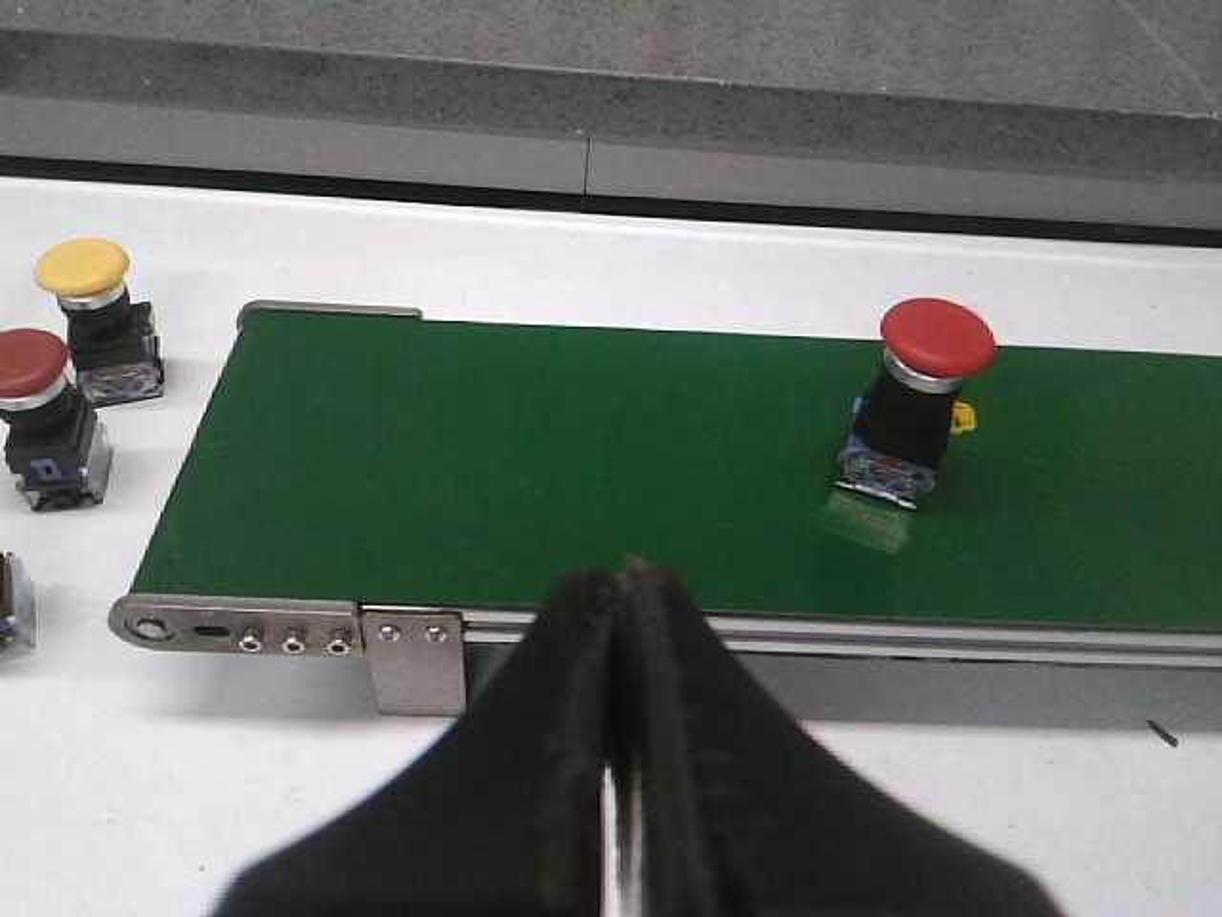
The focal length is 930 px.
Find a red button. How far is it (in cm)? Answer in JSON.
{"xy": [940, 339], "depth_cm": 32.9}
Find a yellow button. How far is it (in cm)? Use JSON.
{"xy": [83, 266], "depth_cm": 41.3}
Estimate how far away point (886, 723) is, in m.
0.37
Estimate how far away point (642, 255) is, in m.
0.58
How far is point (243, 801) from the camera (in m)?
0.33
